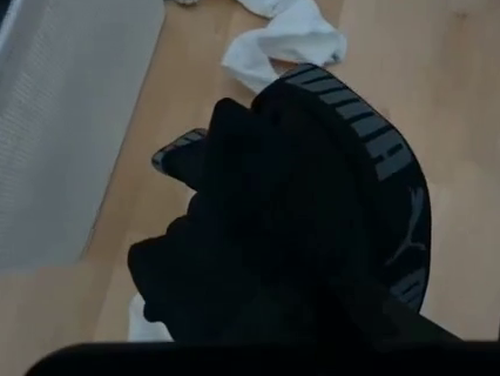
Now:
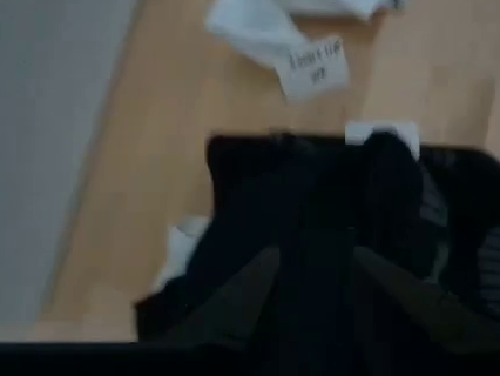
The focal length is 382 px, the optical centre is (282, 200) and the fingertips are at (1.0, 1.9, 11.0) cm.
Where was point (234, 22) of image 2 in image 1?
[236, 64]
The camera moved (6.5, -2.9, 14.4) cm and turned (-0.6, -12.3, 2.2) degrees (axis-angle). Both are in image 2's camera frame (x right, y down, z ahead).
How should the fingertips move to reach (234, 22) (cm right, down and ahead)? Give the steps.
In image 1: (236, 64)
Lens distortion: small
With the camera's turn undone = (236, 64) rotated by (0.6, 12.3, -2.2) degrees = (313, 60)
Disparity in x = 313 - 234 = 79 px
Pixels from centre = 313 - 282 = 31 px
Depth = (focal length · move right - pixels from centre · move ahead) / disparity = (382 · 6.5 - 31 · 14.4) / 79 = (2483 - 446.4) / 79 = 2036.6 / 79 = 25.8 cm
Right of the camera = (x - centre x) · depth / focal length = (234 - 282) · 25.8 / 382 = -3.2 cm
Down from the camera = (y - centre y) · depth / focal length = (22 - 200) · 25.8 / 382 = -12.0 cm
From the fingertips = (right, down, depth) - fingertips = (-3.2, -12.0, 25.8) - (1.0, 1.9, 11.0) = (-4.2, -13.9, 14.8) cm
Between the fingers? no
